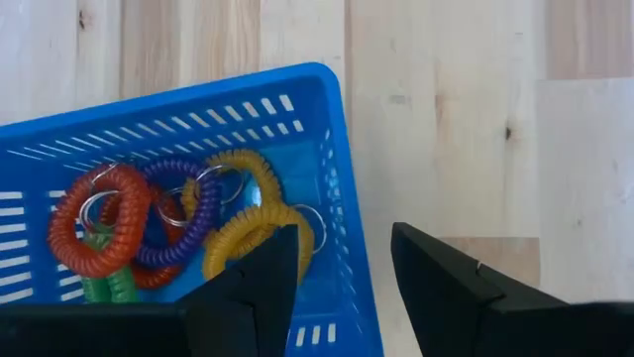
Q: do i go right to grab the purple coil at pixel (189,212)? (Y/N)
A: N
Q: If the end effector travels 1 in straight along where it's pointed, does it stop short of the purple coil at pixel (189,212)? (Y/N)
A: Y
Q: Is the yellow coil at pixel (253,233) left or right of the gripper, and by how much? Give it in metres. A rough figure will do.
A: It comes to 0.04 m to the left.
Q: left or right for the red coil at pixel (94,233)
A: The answer is left.
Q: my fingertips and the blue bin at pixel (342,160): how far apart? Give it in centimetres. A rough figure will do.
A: It measures 3 cm.
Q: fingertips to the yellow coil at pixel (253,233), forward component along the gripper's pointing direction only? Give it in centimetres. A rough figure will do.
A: 3 cm ahead.
